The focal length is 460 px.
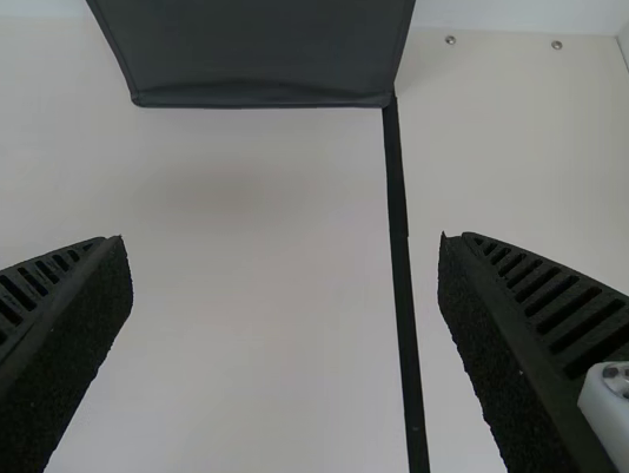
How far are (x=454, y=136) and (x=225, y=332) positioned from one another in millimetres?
327

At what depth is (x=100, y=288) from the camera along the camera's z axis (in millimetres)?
100

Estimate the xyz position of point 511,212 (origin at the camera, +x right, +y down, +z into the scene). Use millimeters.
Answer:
(209, -25, 485)

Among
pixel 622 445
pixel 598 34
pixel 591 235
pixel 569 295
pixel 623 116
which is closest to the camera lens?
pixel 622 445

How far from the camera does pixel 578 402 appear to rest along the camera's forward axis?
6.6 cm

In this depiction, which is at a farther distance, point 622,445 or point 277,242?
point 277,242

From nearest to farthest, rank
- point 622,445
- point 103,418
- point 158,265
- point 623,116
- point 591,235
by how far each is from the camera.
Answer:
point 622,445, point 103,418, point 158,265, point 591,235, point 623,116

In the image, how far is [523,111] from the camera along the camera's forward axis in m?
0.539

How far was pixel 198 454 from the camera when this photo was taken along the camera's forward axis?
15.26 inches

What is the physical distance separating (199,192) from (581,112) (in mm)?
455

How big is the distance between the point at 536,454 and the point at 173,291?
1.334 feet

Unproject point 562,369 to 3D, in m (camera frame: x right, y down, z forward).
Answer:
(0.038, 0.021, 0.072)

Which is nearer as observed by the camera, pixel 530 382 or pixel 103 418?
pixel 530 382

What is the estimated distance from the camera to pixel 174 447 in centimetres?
38.9

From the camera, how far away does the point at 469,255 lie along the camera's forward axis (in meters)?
0.102

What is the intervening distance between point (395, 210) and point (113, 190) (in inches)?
11.56

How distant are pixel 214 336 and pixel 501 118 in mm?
399

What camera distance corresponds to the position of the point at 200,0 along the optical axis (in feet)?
1.263

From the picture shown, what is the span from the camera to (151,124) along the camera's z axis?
1.681 feet

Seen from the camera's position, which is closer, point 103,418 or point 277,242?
point 103,418

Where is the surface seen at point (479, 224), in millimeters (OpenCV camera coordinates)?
(172, -12, 479)

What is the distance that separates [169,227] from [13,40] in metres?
0.332

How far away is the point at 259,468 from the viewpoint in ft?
1.263
